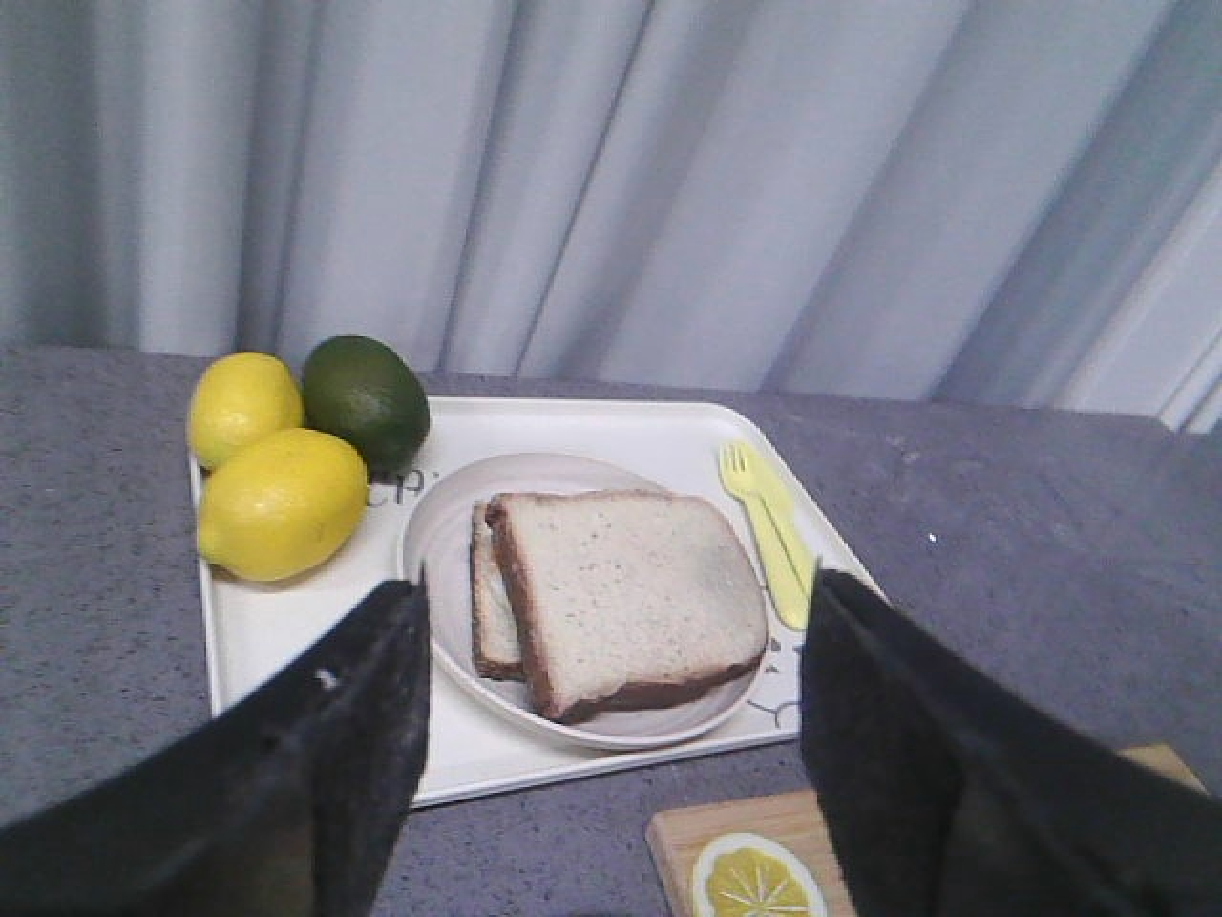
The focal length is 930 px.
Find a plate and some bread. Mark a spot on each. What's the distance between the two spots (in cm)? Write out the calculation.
Plate: at (434, 543), depth ~ 50.8 cm
Bread: at (634, 591), depth ~ 45.5 cm
Offset across the image ~ 10.9 cm
Depth offset = 50.8 - 45.5 = 5.3 cm
Distance = sqrt(offset across the image**2 + depth offset**2) = sqrt(10.9**2 + 5.3**2) = 12.1 cm
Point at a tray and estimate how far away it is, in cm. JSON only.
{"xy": [663, 440], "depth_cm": 64.7}
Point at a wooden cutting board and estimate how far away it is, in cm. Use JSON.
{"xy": [787, 816], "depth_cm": 42.6}
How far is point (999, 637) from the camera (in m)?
0.59
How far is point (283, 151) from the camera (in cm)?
54.7
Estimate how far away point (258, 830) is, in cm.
6.9
